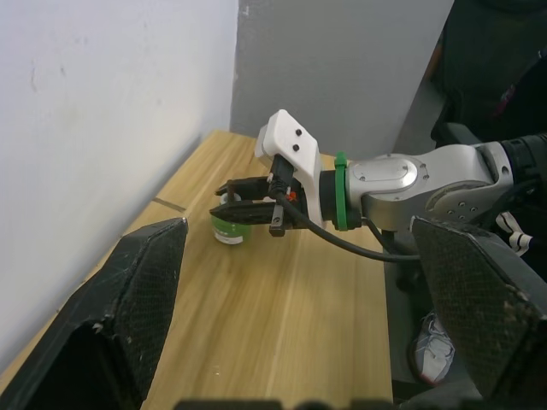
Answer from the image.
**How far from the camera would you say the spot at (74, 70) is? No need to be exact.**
About 0.26 meters from the camera.

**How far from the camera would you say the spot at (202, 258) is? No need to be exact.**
About 0.35 meters from the camera.

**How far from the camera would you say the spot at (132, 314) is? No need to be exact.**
About 0.07 meters from the camera.

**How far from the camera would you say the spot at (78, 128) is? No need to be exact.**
About 0.28 meters from the camera.

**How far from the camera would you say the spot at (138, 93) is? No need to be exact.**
About 0.36 meters from the camera.

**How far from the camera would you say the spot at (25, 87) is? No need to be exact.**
About 0.22 meters from the camera.

